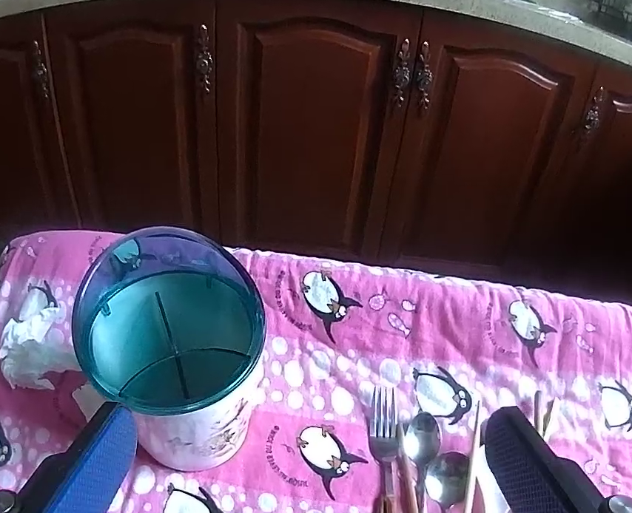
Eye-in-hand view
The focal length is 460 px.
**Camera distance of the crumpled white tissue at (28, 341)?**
33.1 cm or so.

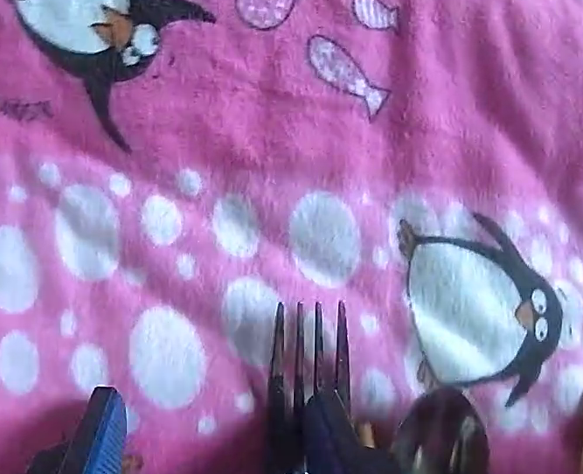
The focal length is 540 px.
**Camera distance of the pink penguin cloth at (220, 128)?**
13.3 cm or so.

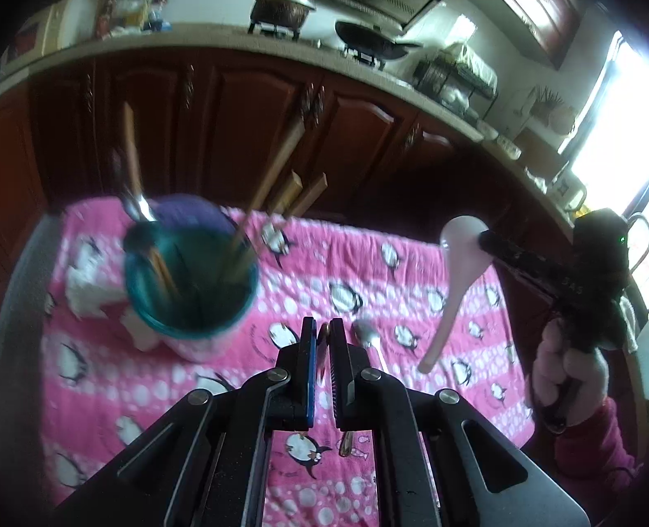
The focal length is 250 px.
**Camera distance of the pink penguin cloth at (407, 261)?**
43.5 cm or so.

